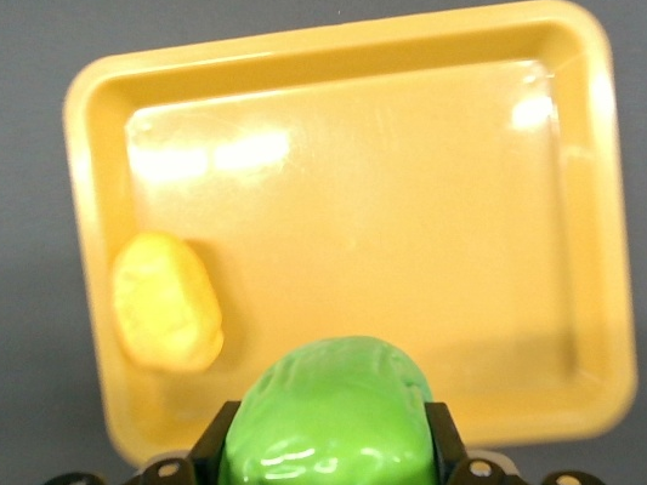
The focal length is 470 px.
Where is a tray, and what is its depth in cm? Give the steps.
Pixel: (403, 181)
Edges: (84, 271), (623, 211)
Size in pixels = √((623 − 84)² + (271 − 211)²) = 542 px
Real size ≈ 33.8 cm
Distance = focal length × real size / size in pixels = 470 × 33.8 / 542 = 29.3 cm
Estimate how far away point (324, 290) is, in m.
0.315
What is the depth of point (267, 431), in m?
0.118
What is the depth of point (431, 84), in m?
0.307
